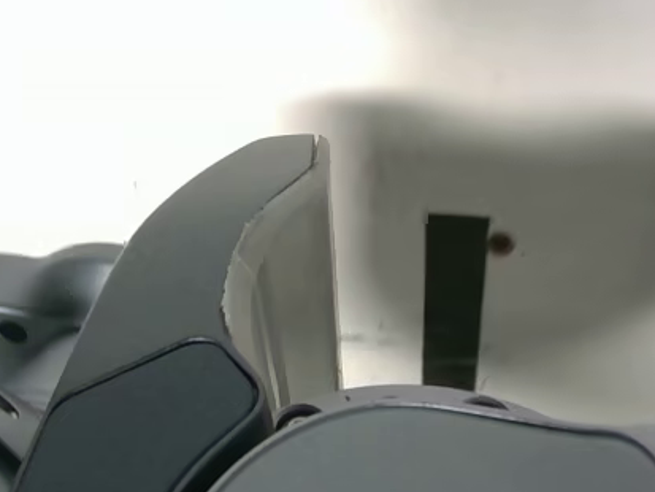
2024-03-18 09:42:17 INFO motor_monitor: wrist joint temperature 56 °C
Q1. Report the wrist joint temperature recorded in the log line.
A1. 56 °C

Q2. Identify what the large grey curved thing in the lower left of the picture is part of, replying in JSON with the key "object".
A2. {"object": "robot gripper"}

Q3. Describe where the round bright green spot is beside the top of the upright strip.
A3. The round spot to the right of the strip's top is brown, not bright green.

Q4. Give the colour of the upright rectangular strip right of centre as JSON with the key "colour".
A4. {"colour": "black"}

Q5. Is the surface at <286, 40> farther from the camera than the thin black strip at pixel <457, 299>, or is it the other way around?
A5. the thin black strip at pixel <457, 299>

